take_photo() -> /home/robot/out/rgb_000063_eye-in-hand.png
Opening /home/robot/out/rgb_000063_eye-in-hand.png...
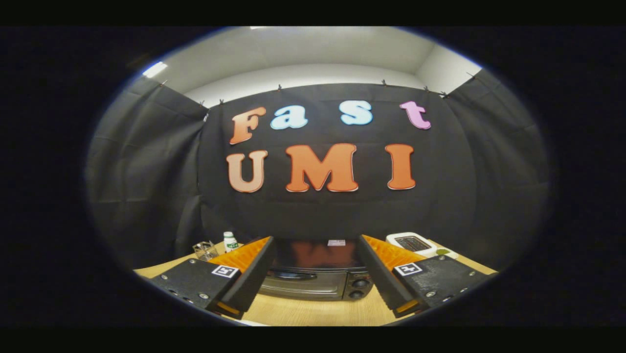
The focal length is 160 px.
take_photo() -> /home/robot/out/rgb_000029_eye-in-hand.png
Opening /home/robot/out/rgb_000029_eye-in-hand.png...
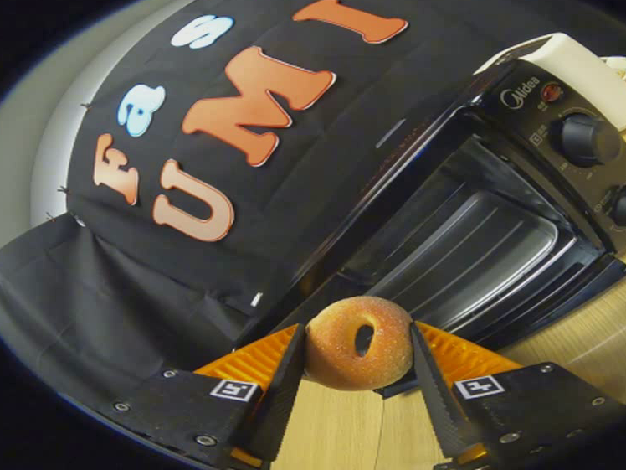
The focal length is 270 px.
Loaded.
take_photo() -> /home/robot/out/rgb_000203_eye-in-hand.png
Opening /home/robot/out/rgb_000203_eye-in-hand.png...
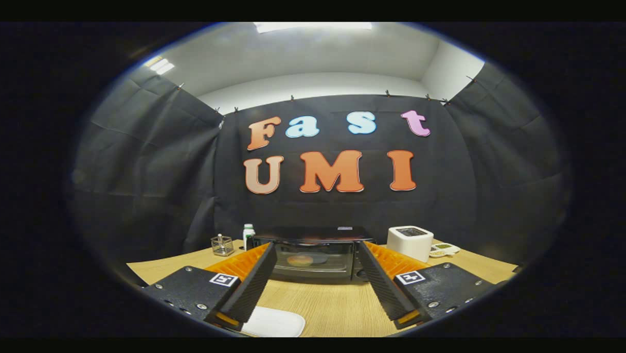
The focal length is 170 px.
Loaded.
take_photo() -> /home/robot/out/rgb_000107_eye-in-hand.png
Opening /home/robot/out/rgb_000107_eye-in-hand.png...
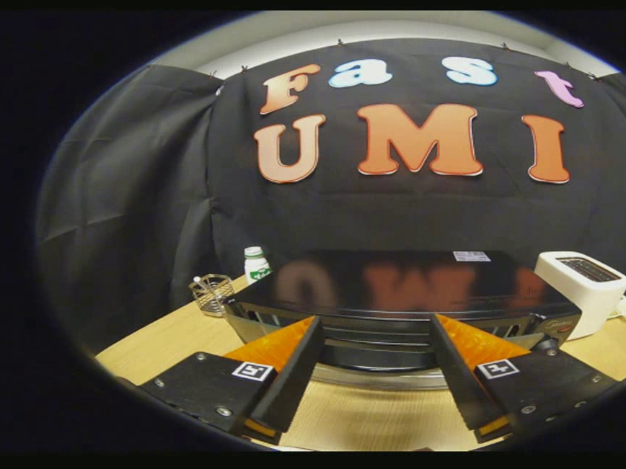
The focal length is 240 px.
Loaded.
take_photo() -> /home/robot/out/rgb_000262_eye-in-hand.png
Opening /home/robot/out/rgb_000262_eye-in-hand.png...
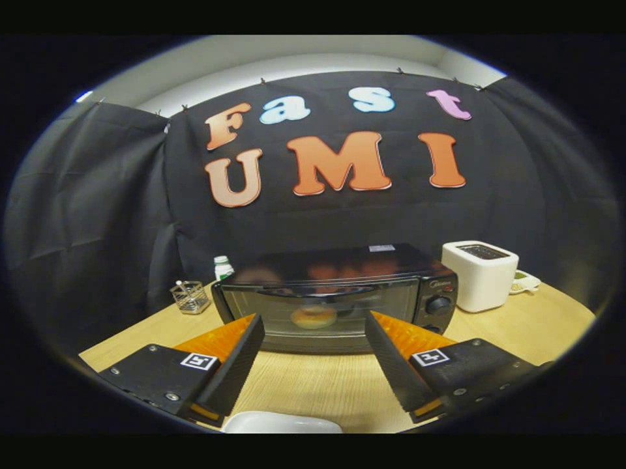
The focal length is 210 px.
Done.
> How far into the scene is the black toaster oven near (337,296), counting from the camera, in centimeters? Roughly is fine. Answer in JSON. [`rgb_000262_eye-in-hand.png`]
{"result_cm": 25}
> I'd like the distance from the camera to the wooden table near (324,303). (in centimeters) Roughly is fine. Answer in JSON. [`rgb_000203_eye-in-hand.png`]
{"result_cm": 28}
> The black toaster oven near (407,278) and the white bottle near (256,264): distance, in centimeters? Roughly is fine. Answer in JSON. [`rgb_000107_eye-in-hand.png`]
{"result_cm": 31}
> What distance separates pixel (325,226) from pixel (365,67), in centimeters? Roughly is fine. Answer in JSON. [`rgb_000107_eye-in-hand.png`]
{"result_cm": 62}
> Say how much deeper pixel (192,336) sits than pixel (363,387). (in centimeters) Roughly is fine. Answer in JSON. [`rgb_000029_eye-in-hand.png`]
{"result_cm": 75}
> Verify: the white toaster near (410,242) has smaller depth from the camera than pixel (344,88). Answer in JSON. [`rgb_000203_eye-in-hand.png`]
{"result": true}
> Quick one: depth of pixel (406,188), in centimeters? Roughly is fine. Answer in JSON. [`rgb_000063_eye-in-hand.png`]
{"result_cm": 72}
